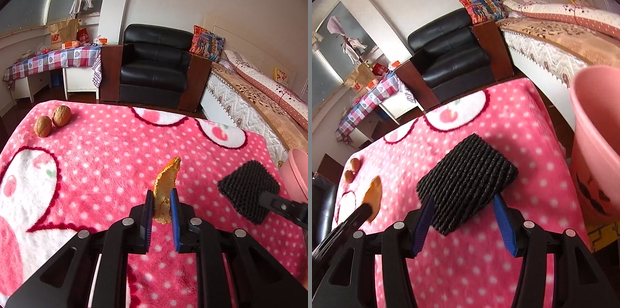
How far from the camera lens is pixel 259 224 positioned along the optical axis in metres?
0.130

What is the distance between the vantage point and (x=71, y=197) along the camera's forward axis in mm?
138

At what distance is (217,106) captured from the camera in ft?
3.205

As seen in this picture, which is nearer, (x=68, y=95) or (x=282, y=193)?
(x=282, y=193)

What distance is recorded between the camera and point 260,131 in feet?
1.777

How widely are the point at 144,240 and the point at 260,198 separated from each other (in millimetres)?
147

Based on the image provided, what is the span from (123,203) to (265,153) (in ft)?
0.941

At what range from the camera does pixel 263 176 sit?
6.95 inches

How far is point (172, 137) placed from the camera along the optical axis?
0.762 feet

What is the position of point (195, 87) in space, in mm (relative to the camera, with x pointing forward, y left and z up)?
(1134, -353, 574)

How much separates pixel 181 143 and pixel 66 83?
1446 millimetres

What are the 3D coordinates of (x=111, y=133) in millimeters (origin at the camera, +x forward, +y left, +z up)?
(216, 65, 32)

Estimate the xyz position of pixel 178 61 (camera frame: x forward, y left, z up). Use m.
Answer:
(1.279, -0.246, 0.965)

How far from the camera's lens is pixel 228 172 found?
19.9cm

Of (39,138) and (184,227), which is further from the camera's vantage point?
(39,138)

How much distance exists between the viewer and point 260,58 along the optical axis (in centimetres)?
125.4

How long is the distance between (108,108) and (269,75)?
7.682ft

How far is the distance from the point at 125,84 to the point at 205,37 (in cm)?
101.9

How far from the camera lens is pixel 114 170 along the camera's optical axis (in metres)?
0.173

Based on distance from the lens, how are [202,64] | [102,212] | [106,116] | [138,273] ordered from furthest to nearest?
[202,64]
[106,116]
[102,212]
[138,273]

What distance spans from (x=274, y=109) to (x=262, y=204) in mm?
685

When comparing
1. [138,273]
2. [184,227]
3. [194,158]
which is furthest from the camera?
[194,158]

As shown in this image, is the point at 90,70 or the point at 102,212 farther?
the point at 90,70
